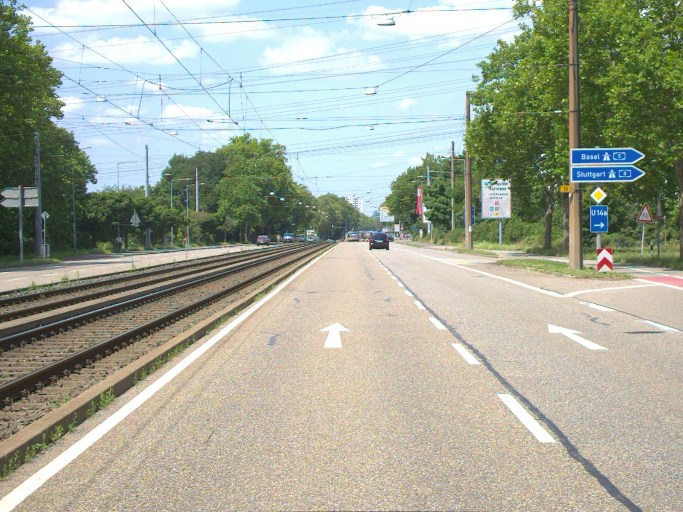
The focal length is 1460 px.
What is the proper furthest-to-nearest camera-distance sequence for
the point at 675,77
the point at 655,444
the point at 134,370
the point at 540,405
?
the point at 675,77
the point at 134,370
the point at 540,405
the point at 655,444

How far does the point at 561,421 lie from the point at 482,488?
3121mm

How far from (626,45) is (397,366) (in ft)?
143

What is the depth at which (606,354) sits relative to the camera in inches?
711

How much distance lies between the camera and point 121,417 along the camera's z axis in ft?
38.5

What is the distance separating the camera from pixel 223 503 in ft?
26.7

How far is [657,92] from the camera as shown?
53779 millimetres

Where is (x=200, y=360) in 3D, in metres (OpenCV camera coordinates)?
(-1.62, 1.19, 16.82)

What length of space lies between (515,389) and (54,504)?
6.76 m

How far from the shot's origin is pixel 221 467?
9.37 metres

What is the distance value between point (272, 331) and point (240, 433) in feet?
34.9

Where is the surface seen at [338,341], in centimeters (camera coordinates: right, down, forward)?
(-4, 115, 1981)

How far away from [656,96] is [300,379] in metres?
41.4

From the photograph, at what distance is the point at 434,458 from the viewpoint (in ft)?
32.2

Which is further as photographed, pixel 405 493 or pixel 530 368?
pixel 530 368

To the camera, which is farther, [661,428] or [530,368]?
[530,368]

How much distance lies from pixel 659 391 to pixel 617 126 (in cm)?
4474

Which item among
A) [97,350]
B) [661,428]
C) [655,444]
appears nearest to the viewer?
[655,444]

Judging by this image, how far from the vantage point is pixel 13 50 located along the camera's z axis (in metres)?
78.9

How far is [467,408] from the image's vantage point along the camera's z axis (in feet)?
40.8

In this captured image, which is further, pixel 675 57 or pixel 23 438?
pixel 675 57

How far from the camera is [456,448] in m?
10.2

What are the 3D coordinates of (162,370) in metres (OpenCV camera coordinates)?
(-1.85, 1.17, 15.19)
